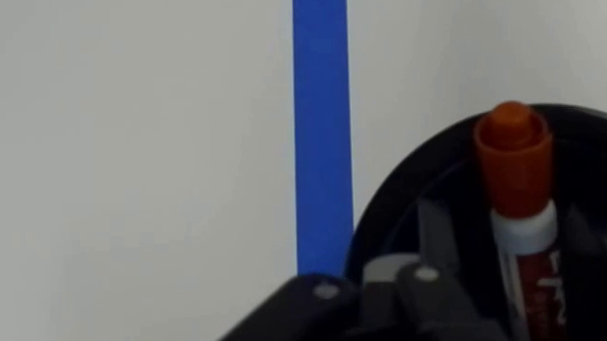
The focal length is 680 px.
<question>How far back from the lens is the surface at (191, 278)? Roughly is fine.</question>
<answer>roughly 29 centimetres</answer>
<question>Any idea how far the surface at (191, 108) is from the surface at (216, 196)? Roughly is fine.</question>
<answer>roughly 4 centimetres</answer>
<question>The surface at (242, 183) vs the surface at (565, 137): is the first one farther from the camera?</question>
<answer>yes</answer>
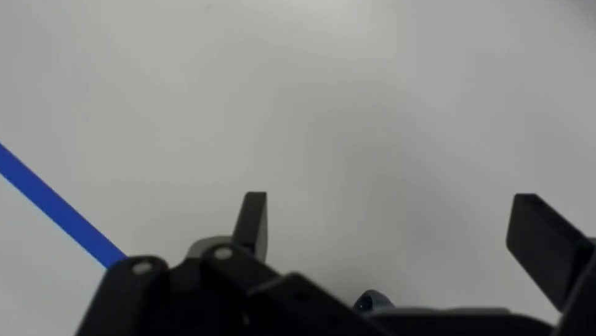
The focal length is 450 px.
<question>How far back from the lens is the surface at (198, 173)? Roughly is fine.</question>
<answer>roughly 43 centimetres</answer>
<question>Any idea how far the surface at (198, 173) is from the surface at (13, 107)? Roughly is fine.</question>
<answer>roughly 19 centimetres</answer>
